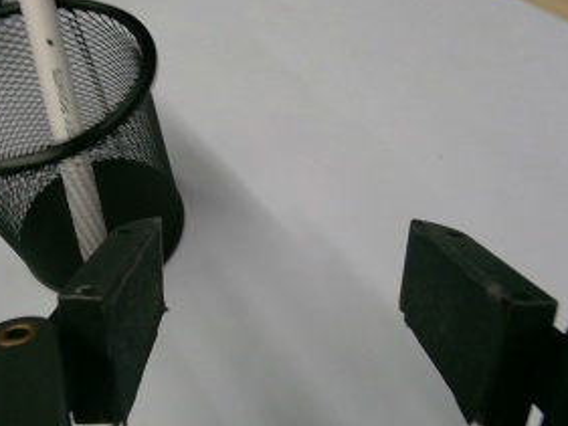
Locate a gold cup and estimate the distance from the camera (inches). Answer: no gold cup visible
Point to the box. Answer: not in frame
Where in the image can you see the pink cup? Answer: not in view
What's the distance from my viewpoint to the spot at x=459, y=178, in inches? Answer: about 9.9 inches
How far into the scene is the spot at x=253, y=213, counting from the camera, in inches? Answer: about 9.1 inches
